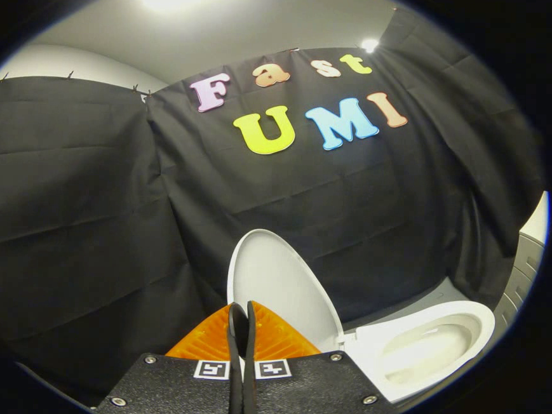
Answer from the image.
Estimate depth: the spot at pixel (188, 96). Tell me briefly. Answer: 1.105 meters.
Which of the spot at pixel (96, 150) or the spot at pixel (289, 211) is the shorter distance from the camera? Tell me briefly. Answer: The spot at pixel (96, 150) is in front.
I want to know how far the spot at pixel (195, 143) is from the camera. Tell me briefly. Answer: It's about 1.062 meters away.
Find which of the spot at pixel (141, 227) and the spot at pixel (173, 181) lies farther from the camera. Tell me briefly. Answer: The spot at pixel (173, 181) is deeper.
